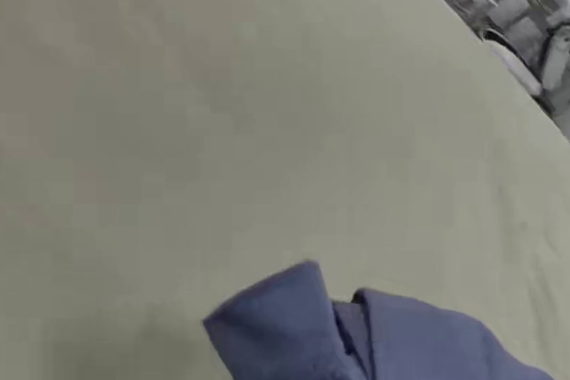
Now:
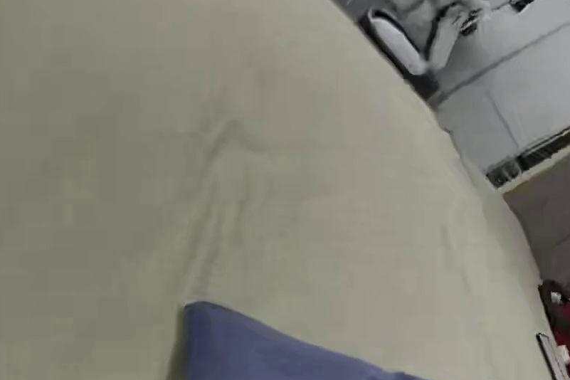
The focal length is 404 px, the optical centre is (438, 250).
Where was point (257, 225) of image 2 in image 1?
[558, 311]
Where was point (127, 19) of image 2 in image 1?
[418, 119]
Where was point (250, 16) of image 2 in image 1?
[467, 90]
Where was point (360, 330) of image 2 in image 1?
out of view
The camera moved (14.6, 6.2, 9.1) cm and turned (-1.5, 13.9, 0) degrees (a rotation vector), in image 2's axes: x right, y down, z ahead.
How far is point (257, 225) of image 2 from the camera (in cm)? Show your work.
In image 1: (558, 311)
Lens distortion: too large to triangulate
Depth ≈ 26.7 cm
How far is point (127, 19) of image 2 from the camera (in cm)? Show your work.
In image 1: (418, 119)
Lens distortion: too large to triangulate
Depth ≈ 21.7 cm
